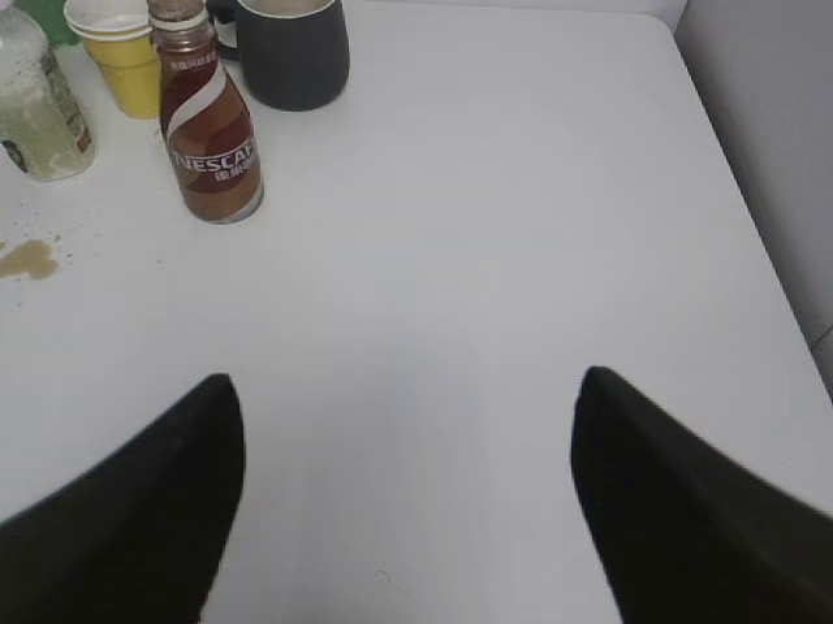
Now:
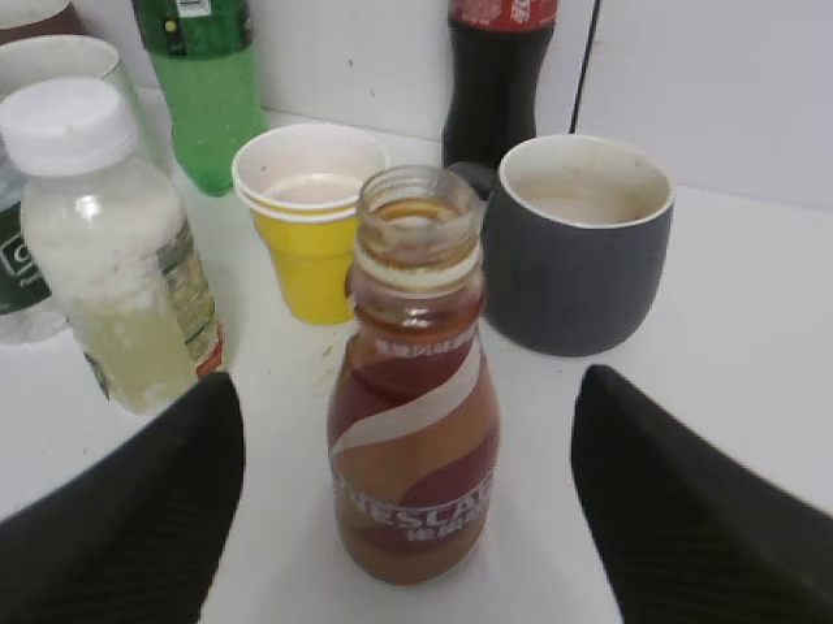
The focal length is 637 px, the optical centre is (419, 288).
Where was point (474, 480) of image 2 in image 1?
[240, 139]
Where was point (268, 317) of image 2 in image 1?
[113, 120]
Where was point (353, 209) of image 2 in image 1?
[149, 30]
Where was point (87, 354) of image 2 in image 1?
[9, 140]
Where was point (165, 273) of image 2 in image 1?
[47, 75]
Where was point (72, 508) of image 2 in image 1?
on the gripper
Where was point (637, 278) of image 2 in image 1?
[329, 51]
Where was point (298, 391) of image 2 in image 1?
[145, 155]
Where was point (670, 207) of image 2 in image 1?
[336, 4]
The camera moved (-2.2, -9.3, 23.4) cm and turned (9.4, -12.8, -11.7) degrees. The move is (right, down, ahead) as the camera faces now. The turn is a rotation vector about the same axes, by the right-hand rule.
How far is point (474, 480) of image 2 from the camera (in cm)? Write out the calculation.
In image 1: (240, 139)
Lens distortion: small
Corrected for the turn = (240, 139) rotated by (-9.4, 12.8, 11.7) degrees = (410, 232)
Parallax in y = 232 − 480 = -248 px
Pixels from centre = 232 − 288 = -56 px
Depth = (focal length × move down − pixels from centre × move ahead) / parallax = (637 × (-9.3) − (-56) × 23.4) / (-248) = (-5924.1 − (-1310.4)) / (-248) = -4613.7 / (-248) = 18.6 cm
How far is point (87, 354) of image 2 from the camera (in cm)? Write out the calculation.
In image 1: (9, 140)
Lens distortion: small
Corrected for the turn = (9, 140) rotated by (-9.4, 12.8, 11.7) degrees = (218, 200)
Parallax in y = 200 − 354 = -154 px
Pixels from centre = 200 − 288 = -88 px
Depth = (focal length × move down − pixels from centre × move ahead) / parallax = (637 × (-9.3) − (-88) × 23.4) / (-154) = (-5924.1 − (-2059.2)) / (-154) = -3864.9 / (-154) = 25.1 cm
